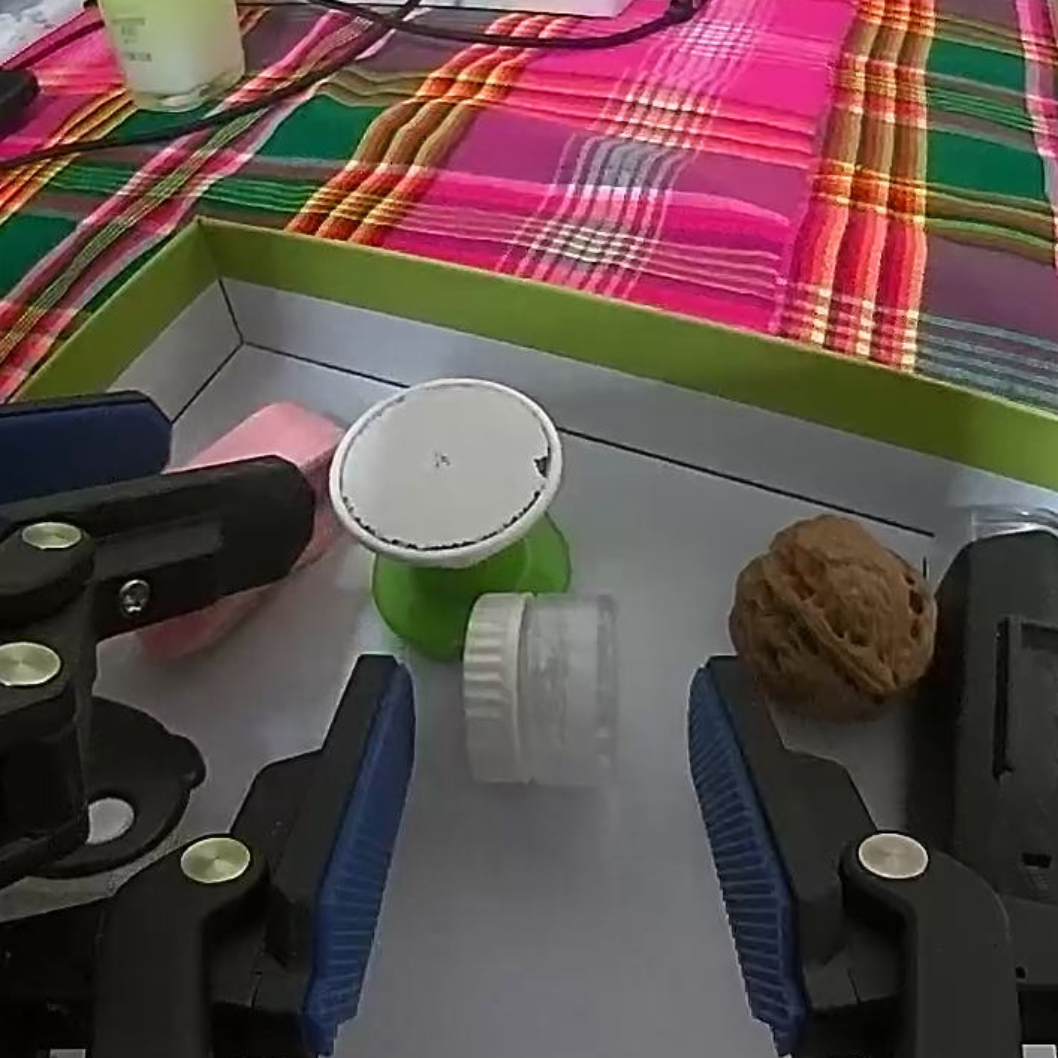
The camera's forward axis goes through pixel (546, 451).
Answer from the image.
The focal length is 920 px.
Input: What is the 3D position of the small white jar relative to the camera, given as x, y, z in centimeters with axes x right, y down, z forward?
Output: (0.0, 3.0, 11.5)
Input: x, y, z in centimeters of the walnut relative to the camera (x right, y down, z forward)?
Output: (3.9, 2.3, 11.9)
